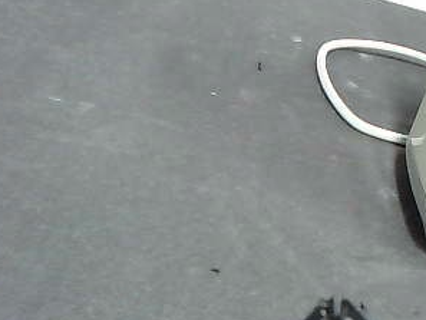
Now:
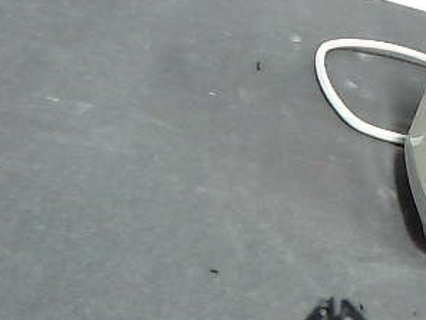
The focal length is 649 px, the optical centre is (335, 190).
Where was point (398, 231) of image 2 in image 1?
[398, 231]
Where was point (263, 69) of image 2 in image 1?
[263, 69]
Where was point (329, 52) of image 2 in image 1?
[330, 52]
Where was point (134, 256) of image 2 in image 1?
[135, 255]
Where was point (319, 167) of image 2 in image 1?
[320, 167]
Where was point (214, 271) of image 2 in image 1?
[215, 271]
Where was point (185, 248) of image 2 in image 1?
[187, 248]
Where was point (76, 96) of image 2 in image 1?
[78, 96]
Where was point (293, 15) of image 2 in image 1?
[294, 15]
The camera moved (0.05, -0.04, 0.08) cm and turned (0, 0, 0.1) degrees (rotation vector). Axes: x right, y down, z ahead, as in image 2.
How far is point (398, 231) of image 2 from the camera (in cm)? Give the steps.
In image 1: (398, 231)
Lens distortion: small
Without the rotation = (398, 231) rotated by (0, 0, -0.1) degrees = (398, 231)
Parallax in x = 398 − 398 = 0 px, too small to triangulate
Depth by eye ≈ 38.2 cm
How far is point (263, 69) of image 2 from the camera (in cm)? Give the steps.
In image 1: (263, 69)
Lens distortion: small
Without the rotation = (263, 69) rotated by (0, 0, -0.1) degrees = (263, 69)
Parallax in x = 263 − 263 = 0 px, too small to triangulate
Depth by eye ≈ 51.7 cm
